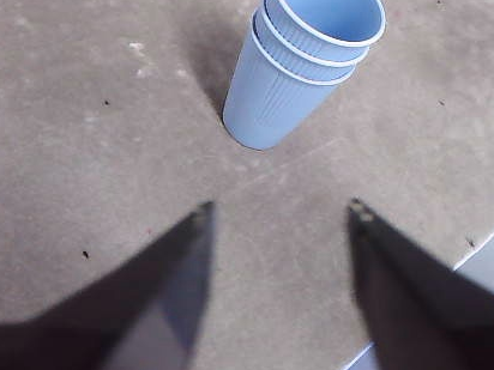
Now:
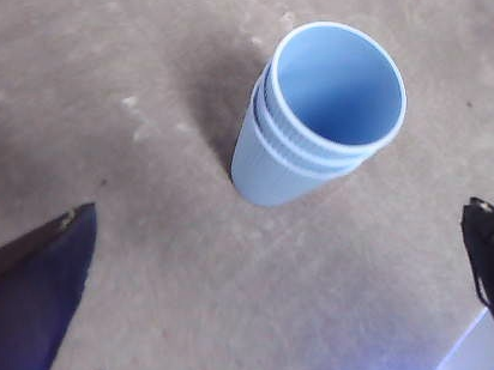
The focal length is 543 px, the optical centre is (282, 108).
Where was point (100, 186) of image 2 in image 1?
[103, 104]
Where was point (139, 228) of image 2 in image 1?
[134, 143]
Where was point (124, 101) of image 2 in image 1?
[131, 44]
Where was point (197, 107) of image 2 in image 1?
[196, 60]
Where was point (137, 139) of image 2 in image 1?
[140, 75]
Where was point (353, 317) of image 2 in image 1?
[328, 252]
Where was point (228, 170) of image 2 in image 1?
[220, 114]
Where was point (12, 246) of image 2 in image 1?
on the gripper
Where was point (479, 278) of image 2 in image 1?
on the gripper
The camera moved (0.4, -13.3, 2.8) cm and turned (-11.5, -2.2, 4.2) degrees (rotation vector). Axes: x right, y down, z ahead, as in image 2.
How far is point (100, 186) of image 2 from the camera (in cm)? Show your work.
Same point in image 1: (103, 104)
Lens distortion: small
Corrected for the turn = (103, 104) rotated by (11.5, 2.2, -4.2) degrees = (119, 7)
Shift in y = 7 - 186 = -179 px
Pixels from centre = 7 - 108 = -101 px
Depth = (focal length * move down - pixels from centre * move ahead) / shift = (543 * (-13.3) - (-101) * 2.8) / (-179) = (-7221.9 - (-282.8)) / (-179) = -6939.1 / (-179) = 38.8 cm
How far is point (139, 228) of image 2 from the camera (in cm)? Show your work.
Same point in image 1: (134, 143)
Lens distortion: small
Corrected for the turn = (134, 143) rotated by (11.5, 2.2, -4.2) degrees = (154, 44)
Shift in y = 44 - 228 = -184 px
Pixels from centre = 44 - 108 = -64 px
Depth = (focal length * move down - pixels from centre * move ahead) / shift = (543 * (-13.3) - (-64) * 2.8) / (-184) = (-7221.9 - (-179.2)) / (-184) = -7042.7 / (-184) = 38.3 cm
